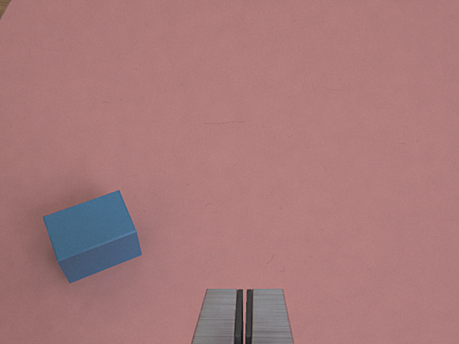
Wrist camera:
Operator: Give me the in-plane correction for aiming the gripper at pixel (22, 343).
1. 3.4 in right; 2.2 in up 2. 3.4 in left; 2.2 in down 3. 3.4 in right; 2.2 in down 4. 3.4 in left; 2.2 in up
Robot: 2
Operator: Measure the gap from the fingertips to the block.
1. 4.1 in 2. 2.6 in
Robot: 1
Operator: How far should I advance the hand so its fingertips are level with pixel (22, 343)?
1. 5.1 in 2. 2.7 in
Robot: 2
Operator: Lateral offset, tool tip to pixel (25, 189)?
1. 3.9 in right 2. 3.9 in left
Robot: 2
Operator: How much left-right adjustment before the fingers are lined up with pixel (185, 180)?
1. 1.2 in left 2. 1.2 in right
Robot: 1
